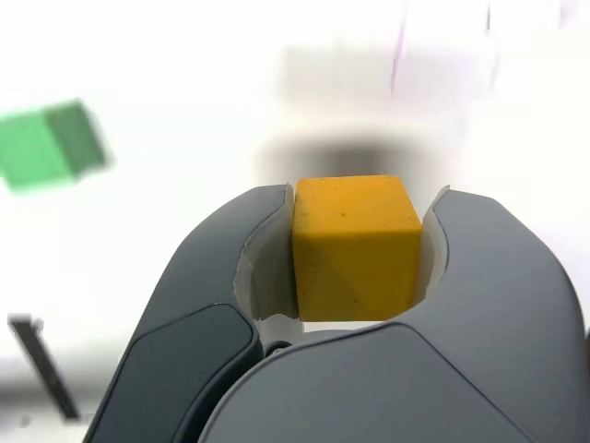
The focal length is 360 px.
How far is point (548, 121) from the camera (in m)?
0.232
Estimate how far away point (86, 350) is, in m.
0.324
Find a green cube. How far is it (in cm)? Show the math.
Location: (50, 145)
Edge pixels: (38, 110), (56, 181)
Size in the image = sqrt((56 - 38)^2 + (181 - 110)^2) = 73 px
Physical size: about 3.8 cm
Depth = focal length * physical size / size in the image = 360 * 3.8 / 73 = 18.7 cm
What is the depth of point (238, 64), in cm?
21.0
